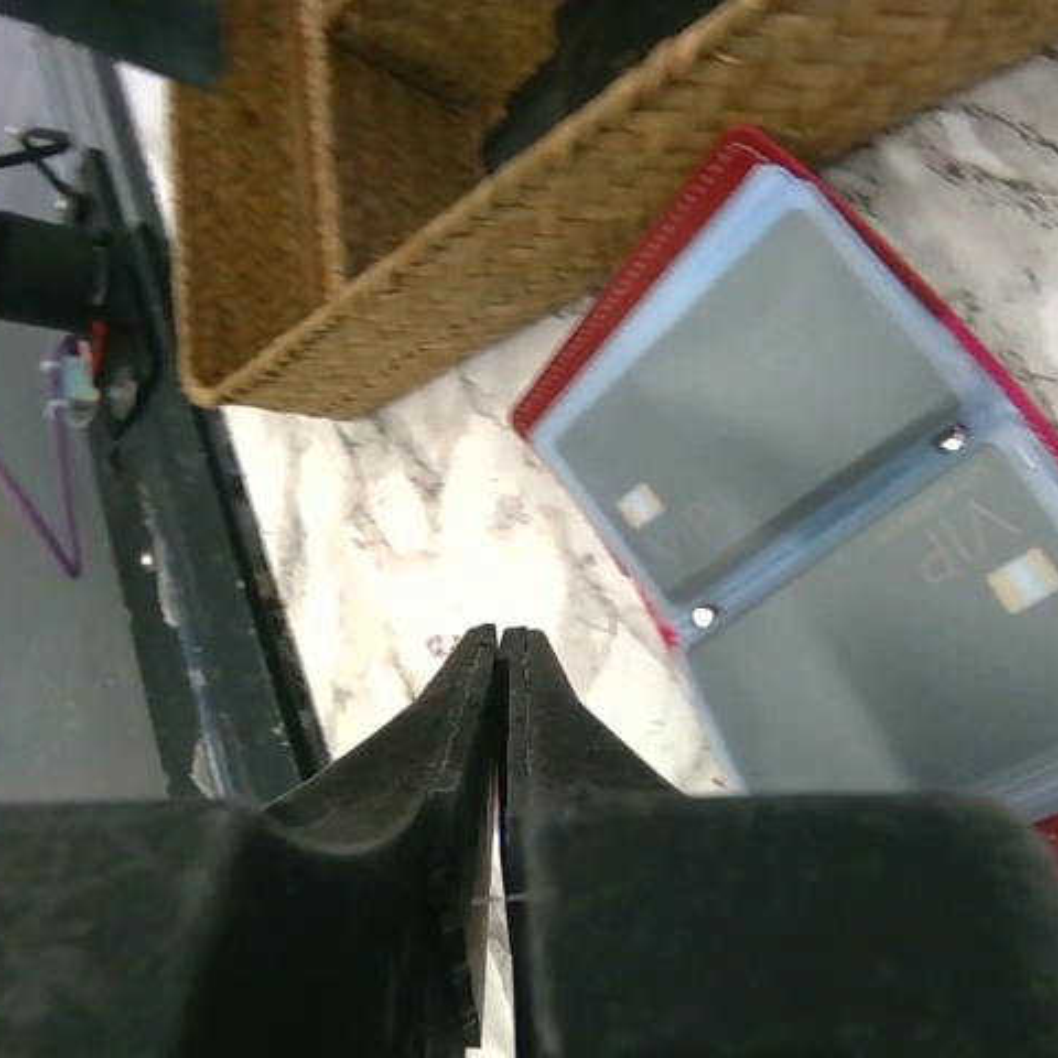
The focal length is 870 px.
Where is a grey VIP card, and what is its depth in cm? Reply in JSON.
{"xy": [953, 649], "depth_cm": 16.7}
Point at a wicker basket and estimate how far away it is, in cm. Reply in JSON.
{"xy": [349, 254], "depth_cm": 23.8}
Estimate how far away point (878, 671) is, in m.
0.177
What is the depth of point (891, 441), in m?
0.176
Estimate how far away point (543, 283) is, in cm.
23.3
